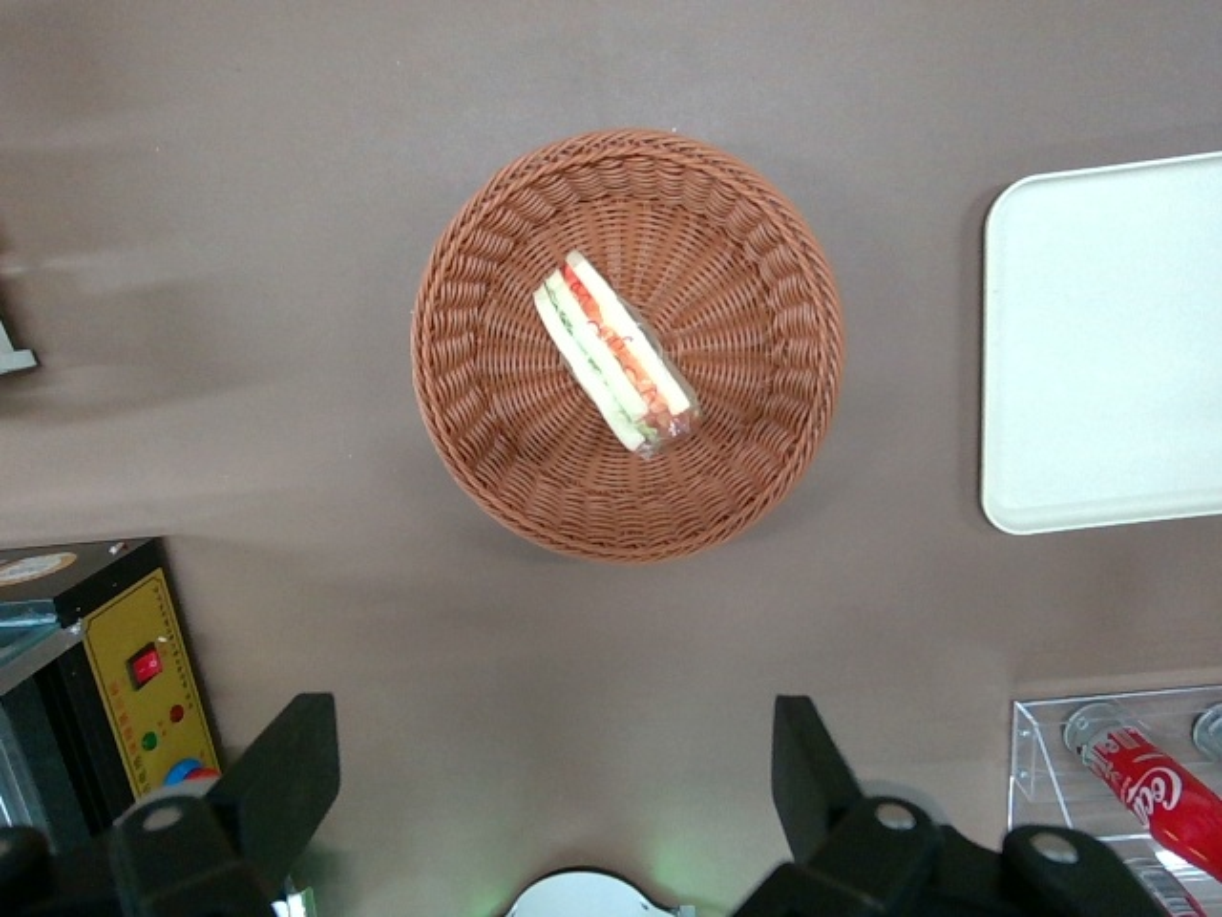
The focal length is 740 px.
The basket has a width of 29.1 cm.
The segment joining the basket at (753, 287) and the sandwich at (615, 358) has a length of 13.1 cm.
The sandwich and the yellow panel differ in depth, and the closer of them is the sandwich.
